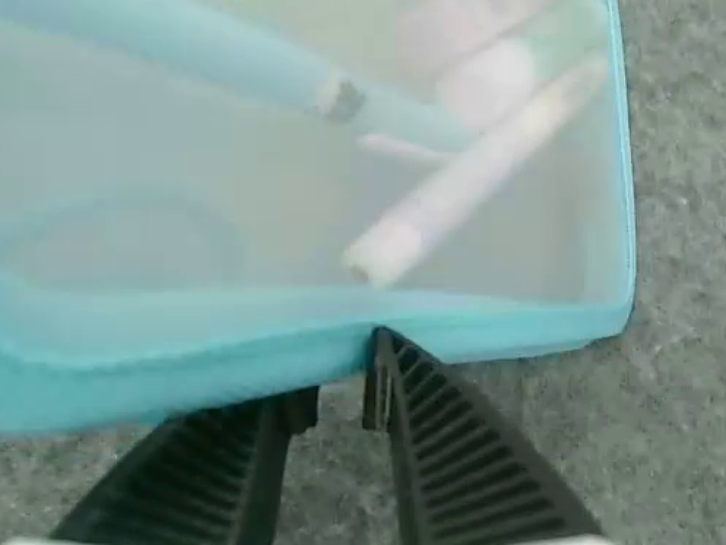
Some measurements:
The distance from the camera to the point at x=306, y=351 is 12.0cm.
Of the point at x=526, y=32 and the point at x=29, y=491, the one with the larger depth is the point at x=526, y=32.
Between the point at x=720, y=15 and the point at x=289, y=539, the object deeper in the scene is the point at x=720, y=15.
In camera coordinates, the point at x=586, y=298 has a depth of 20.5cm.
